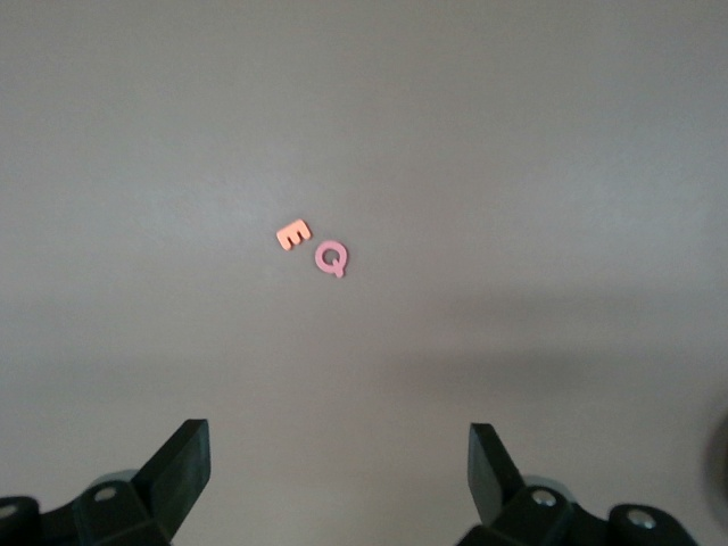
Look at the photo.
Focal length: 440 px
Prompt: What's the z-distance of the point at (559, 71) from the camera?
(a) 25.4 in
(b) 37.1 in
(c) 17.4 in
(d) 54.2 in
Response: c

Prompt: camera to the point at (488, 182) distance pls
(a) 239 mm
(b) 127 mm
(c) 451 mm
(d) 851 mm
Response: c

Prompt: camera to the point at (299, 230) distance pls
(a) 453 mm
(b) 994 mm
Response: a

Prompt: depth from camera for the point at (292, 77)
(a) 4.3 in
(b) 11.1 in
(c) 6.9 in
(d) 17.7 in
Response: d

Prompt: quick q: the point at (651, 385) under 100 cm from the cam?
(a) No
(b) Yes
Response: b

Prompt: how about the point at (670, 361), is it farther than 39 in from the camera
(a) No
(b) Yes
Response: a

